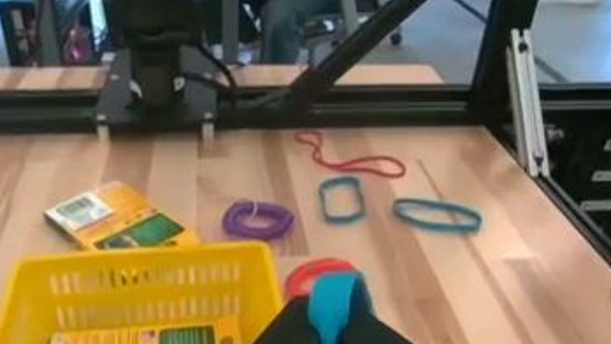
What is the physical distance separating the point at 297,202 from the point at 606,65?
3154 mm

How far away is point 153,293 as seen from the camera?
0.35 metres

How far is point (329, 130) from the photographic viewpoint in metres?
0.62

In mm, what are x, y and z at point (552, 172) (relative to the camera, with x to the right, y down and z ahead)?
(294, 2, 700)

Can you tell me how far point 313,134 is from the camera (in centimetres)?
61.5

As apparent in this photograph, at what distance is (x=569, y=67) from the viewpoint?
3.11m

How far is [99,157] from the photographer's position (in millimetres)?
549

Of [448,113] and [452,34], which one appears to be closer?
[448,113]

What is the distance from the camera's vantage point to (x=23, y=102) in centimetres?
61.2

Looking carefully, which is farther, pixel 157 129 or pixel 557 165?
pixel 557 165

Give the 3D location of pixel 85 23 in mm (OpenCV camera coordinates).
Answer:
(-919, -615, 2364)

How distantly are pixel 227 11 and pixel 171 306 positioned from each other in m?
1.71

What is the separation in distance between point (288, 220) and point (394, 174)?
13.2cm

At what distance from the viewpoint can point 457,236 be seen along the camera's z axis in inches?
18.57

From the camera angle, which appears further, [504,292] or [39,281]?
[504,292]

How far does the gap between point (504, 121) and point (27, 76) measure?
57.7cm

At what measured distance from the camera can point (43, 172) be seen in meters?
0.52
